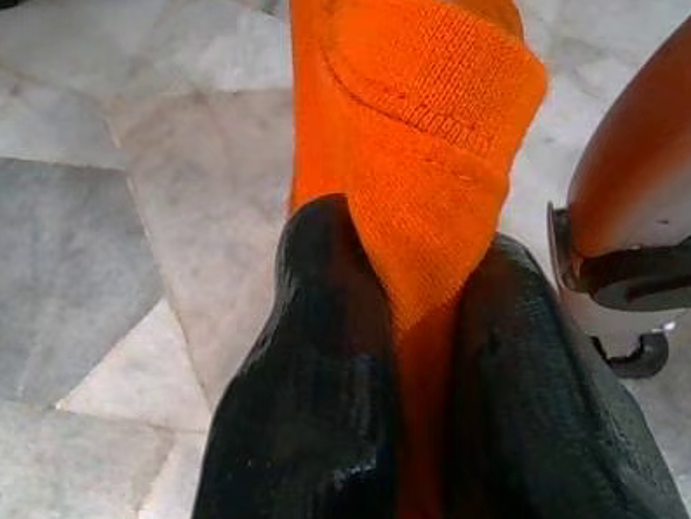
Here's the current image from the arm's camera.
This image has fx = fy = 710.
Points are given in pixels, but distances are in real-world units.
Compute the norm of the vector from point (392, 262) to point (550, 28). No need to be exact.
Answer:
roughly 95 cm
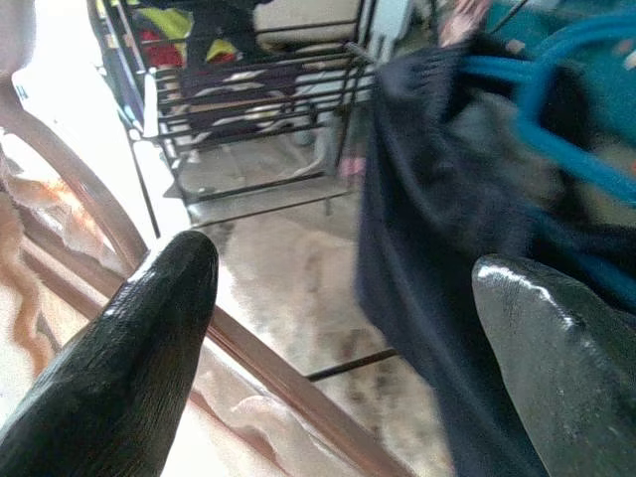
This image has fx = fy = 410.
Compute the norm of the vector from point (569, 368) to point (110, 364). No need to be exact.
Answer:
roughly 7 cm
